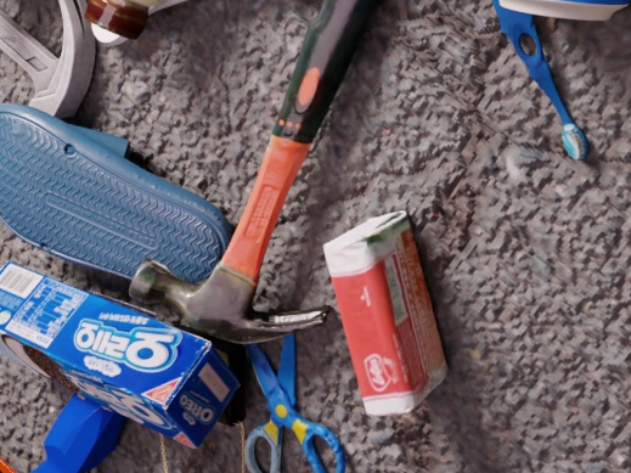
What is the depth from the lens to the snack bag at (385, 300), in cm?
70.6
